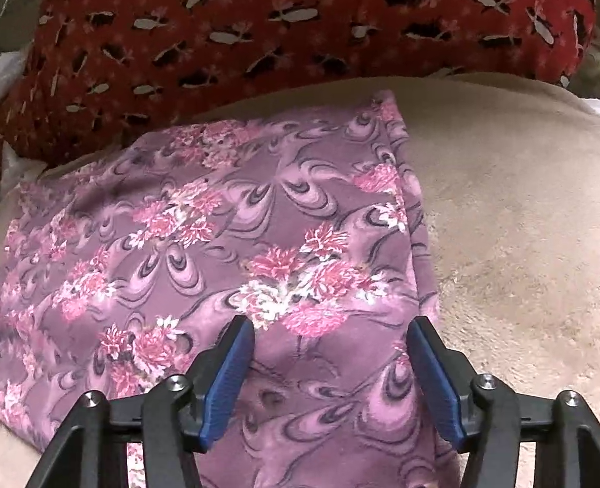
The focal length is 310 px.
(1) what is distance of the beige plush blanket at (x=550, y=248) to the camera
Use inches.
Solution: 5.0 inches
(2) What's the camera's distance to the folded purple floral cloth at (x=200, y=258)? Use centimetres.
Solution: 15.7 centimetres
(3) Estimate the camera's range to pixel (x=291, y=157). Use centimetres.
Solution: 17.9 centimetres
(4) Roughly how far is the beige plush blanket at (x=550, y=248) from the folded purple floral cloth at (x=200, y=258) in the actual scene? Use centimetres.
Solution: 18.8 centimetres
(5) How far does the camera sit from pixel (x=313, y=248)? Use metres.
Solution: 0.143 metres
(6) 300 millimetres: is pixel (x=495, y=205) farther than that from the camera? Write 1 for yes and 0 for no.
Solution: 0
